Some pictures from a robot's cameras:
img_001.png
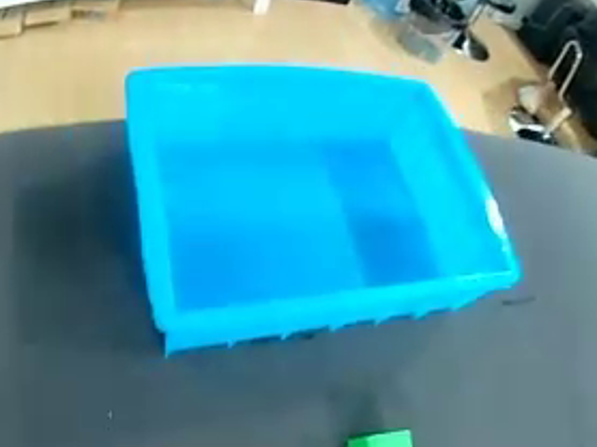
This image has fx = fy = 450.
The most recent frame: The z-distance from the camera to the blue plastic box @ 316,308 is 21 centimetres.
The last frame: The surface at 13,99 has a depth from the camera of 118 centimetres.
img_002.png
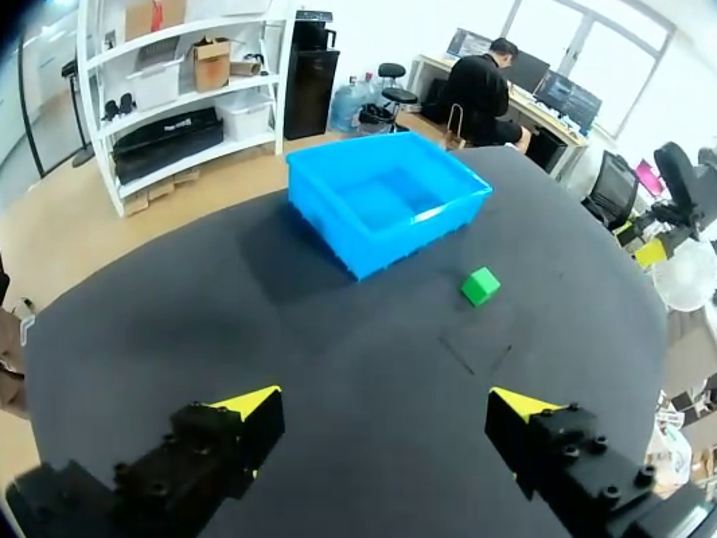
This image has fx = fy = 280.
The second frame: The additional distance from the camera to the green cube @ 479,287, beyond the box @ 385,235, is 4 centimetres.
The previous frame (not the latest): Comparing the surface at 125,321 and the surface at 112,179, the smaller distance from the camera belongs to the surface at 125,321.
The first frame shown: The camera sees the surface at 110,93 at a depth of 127 centimetres.
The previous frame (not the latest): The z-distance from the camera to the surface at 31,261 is 25 centimetres.
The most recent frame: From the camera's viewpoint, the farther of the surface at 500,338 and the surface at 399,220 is the surface at 399,220.
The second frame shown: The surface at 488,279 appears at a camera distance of 30 centimetres.
